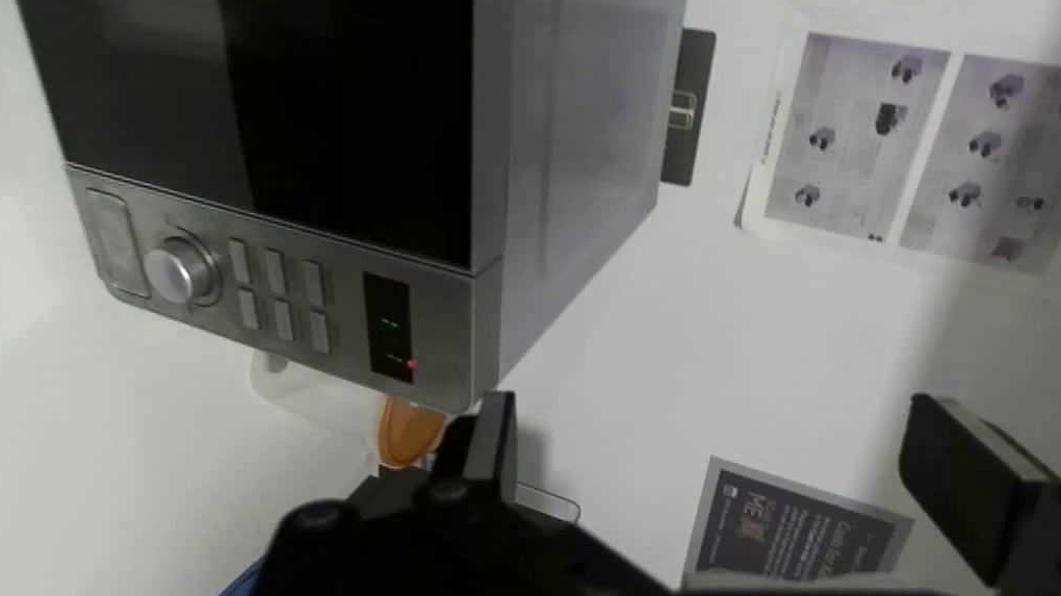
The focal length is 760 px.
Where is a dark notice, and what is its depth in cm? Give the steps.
Location: (794, 527)
Opposite edges: (695, 520), (892, 569)
Span in the image = sqrt((892 - 695)^2 + (569 - 520)^2) = 203 px
True span ≈ 23.5 cm
Depth = focal length * true span / span in the image = 760 * 23.5 / 203 = 88.0 cm
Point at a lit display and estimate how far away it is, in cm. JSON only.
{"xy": [389, 324], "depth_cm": 33.3}
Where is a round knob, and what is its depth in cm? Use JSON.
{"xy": [180, 271], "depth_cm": 36.2}
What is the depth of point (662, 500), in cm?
97.1
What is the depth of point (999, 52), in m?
0.610
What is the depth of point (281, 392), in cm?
62.7
